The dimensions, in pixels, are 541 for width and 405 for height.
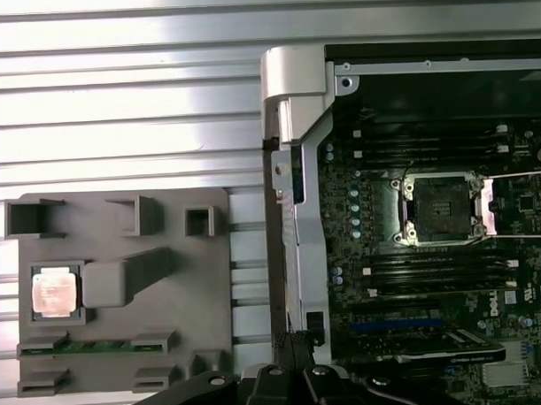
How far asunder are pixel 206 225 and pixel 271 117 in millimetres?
148

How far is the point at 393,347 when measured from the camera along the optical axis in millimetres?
295

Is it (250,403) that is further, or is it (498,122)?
(498,122)

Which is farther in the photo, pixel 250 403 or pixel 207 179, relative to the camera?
pixel 207 179

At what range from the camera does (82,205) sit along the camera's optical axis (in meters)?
0.365

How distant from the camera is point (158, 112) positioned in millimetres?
377

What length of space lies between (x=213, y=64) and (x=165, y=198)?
154mm

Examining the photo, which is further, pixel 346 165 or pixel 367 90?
pixel 346 165

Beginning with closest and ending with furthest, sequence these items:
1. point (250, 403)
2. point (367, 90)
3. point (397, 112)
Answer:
point (250, 403)
point (367, 90)
point (397, 112)

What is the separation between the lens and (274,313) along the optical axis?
0.354 m

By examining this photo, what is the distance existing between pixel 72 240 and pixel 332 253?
0.270 metres

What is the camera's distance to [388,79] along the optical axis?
22.1 centimetres

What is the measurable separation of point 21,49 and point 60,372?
1.128ft

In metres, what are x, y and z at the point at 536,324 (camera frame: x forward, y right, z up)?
(0.355, 0.274, -0.126)

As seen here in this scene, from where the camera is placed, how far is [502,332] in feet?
1.162

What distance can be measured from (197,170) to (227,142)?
0.145 feet

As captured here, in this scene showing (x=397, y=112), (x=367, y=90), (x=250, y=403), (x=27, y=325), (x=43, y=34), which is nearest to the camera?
(x=250, y=403)

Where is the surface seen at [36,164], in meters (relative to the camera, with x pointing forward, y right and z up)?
(0.372, -0.250, 0.040)

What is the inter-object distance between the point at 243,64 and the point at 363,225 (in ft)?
0.702

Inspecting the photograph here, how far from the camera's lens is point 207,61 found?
15.00 inches

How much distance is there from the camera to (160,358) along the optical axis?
0.358 meters

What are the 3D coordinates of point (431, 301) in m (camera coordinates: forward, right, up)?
(0.354, 0.164, -0.101)

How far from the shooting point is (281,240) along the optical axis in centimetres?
35.4
